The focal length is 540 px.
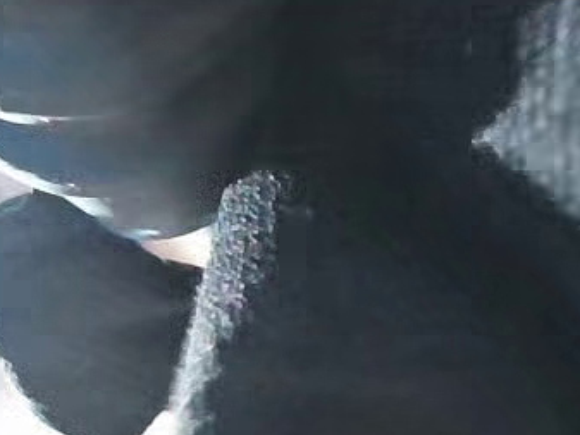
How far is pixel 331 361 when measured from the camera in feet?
0.208

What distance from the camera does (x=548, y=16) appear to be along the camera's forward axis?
60 millimetres

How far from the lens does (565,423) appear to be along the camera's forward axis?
0.057 meters

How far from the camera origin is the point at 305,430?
0.196ft

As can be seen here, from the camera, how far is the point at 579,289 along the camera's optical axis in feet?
0.192

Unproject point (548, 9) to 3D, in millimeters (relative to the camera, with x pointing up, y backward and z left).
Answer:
(24, -60, -29)

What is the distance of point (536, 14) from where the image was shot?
0.062m

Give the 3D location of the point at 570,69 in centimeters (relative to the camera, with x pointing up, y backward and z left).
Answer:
(1.6, -5.7, -3.1)

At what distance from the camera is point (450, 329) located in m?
0.065

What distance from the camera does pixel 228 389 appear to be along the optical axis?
0.216ft

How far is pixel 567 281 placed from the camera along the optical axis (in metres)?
0.059
